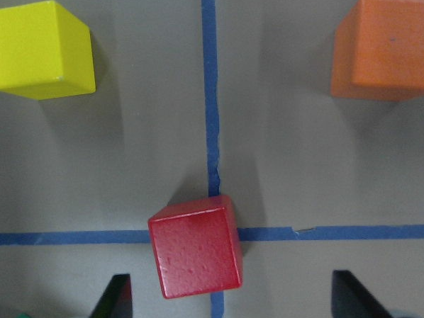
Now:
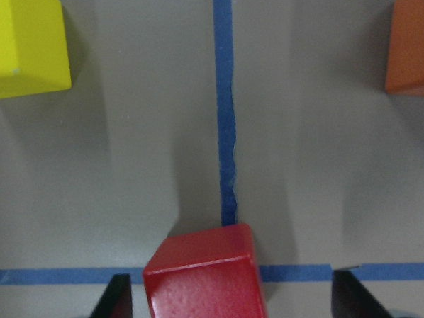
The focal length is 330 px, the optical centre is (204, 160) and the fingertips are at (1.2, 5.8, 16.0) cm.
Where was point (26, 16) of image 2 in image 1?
[68, 40]
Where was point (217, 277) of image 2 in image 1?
[201, 223]
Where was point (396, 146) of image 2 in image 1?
[339, 136]
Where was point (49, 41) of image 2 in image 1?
[82, 57]
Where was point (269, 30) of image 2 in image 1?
[244, 49]
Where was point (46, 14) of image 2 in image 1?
[80, 37]
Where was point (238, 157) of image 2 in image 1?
[221, 144]
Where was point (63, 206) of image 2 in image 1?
[86, 182]
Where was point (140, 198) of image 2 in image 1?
[146, 176]
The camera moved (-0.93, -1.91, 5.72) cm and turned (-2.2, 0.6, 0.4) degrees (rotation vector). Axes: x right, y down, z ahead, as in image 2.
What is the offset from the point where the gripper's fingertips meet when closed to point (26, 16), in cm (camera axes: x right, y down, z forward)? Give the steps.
Match in image 1: (68, 40)
Lens distortion: small
With the camera's turn undone = (68, 40) rotated by (2.2, -0.6, -0.4) degrees = (61, 26)
Disparity in x = 61 − 26 = 35 px
Pixels from centre = 61 − 204 = -143 px
Depth = (focal length × move right − pixels from centre × move ahead) / disparity = (330 × (-0.93) − (-143) × 5.72) / 35 = (-306.9 − (-817.96)) / 35 = 511.06 / 35 = 14.6 cm
Right of the camera = (x − centre x) × depth / focal length = (26 − 204) × 14.6 / 330 = -7.9 cm
Down from the camera = (y − centre y) × depth / focal length = (16 − 160) × 14.6 / 330 = -6.4 cm
Offset = (right, down, depth) − fingertips = (-7.9, -6.4, 14.6) − (1.2, 5.8, 16.0) = (-9.1, -12.2, -1.4) cm
If I closed now, would that point be between the fingertips? no
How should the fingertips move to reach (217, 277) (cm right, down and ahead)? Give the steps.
Match in image 1: (201, 223)
Lens distortion: small
With the camera's turn undone = (201, 223) rotated by (2.2, -0.6, -0.4) degrees = (198, 210)
Disparity in y = 210 − 277 = -67 px
Pixels from centre = 210 − 160 = 50 px
Depth = (focal length × move down − pixels from centre × move ahead) / disparity = (330 × (-1.91) − 50 × 5.72) / (-67) = (-630.3 − 286) / (-67) = -916.3 / (-67) = 13.7 cm
Right of the camera = (x − centre x) × depth / focal length = (217 − 204) × 13.7 / 330 = 0.5 cm
Down from the camera = (y − centre y) × depth / focal length = (277 − 160) × 13.7 / 330 = 4.9 cm
Offset = (right, down, depth) − fingertips = (0.5, 4.9, 13.7) − (1.2, 5.8, 16.0) = (-0.7, -0.9, -2.3) cm
If I closed now, would that point be between the fingertips? maybe
